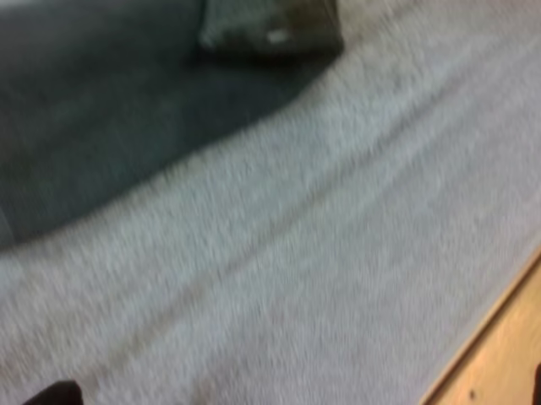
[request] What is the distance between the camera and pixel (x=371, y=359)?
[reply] Somewhere near 0.315m.
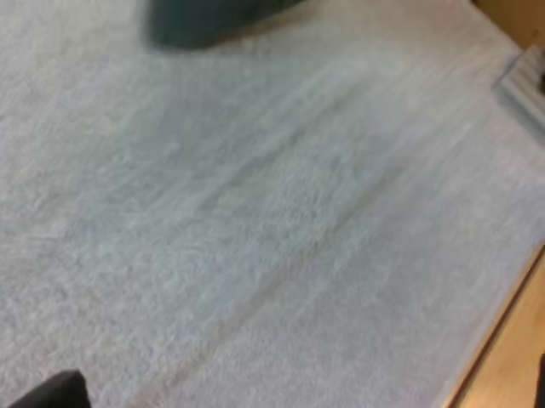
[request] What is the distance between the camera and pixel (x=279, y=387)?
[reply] Somewhere near 0.311m.
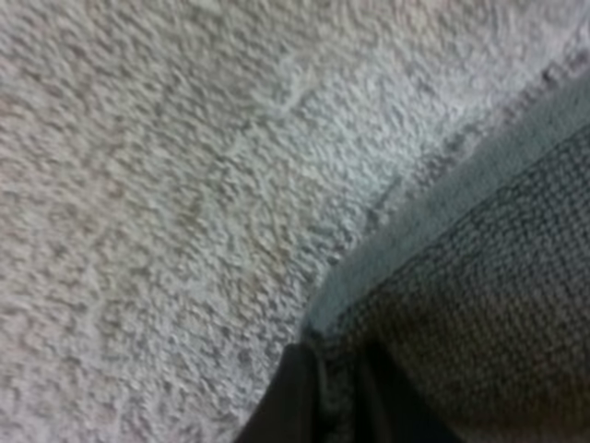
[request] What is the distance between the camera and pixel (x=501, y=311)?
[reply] Somewhere near 0.095m.
